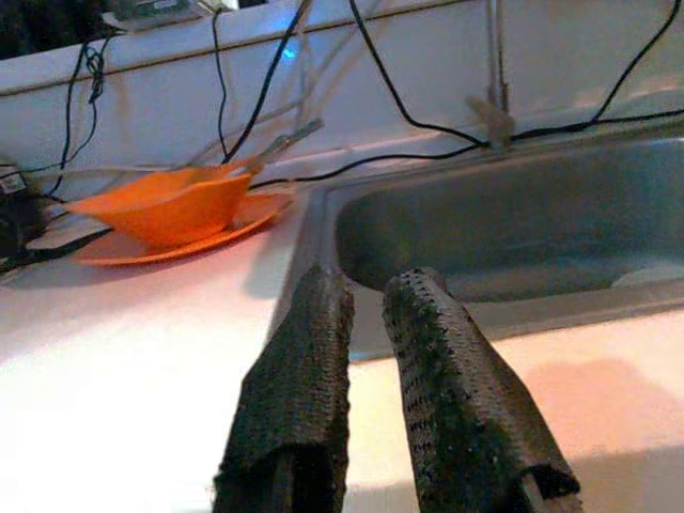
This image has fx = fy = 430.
camera range to point (x=212, y=441) - 18 centimeters
distance between point (x=338, y=171) and point (x=212, y=441) - 49 centimeters
proximity winner point (x=338, y=171) vs point (x=112, y=368) - point (x=112, y=368)
point (x=149, y=267) depth estimate - 39 centimeters
depth of point (x=493, y=168) - 55 centimeters
point (x=254, y=146) camera depth - 61 centimeters
